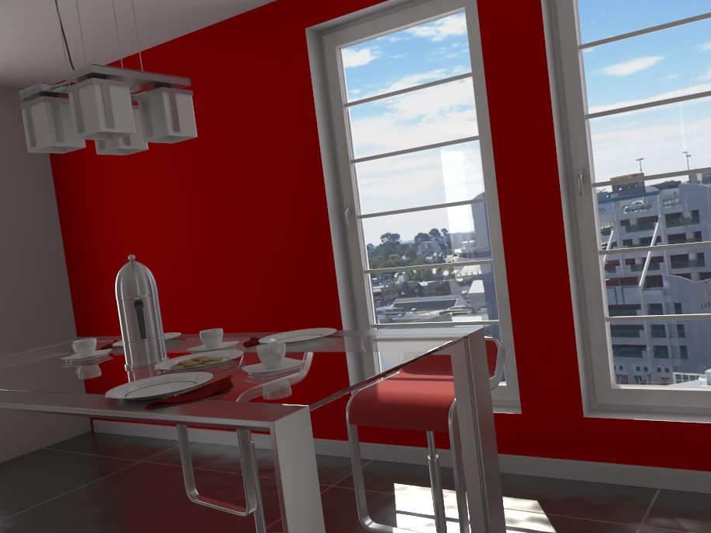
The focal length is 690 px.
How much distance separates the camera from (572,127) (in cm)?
314

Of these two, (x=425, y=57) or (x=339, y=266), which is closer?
(x=425, y=57)

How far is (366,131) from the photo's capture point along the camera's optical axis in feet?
12.4

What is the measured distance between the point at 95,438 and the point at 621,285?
3860 millimetres

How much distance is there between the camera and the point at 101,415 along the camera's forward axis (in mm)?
1348

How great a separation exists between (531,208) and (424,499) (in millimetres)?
1440

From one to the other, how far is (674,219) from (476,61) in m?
1.19

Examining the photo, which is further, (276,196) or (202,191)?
(202,191)

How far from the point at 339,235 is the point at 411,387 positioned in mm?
1757

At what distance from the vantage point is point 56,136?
1.73 meters

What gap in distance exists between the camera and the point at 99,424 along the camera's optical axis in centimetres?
523

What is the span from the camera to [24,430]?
4.90 meters

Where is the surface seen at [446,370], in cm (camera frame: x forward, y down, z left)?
(242, 37, -32)

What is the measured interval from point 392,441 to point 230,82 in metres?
2.29

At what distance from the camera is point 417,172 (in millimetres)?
3634

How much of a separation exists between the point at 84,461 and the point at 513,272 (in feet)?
10.1

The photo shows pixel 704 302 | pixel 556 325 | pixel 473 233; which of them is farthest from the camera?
pixel 473 233

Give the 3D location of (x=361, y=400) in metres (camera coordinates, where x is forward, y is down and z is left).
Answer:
(2.27, 0.44, -0.02)

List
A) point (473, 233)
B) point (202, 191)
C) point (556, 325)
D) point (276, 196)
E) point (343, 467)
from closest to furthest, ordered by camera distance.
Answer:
point (556, 325), point (473, 233), point (343, 467), point (276, 196), point (202, 191)

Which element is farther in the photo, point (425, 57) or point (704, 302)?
point (425, 57)

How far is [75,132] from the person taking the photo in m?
1.66

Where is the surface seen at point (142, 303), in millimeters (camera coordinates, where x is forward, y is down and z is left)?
(1724, 91, 530)

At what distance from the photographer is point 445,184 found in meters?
3.55
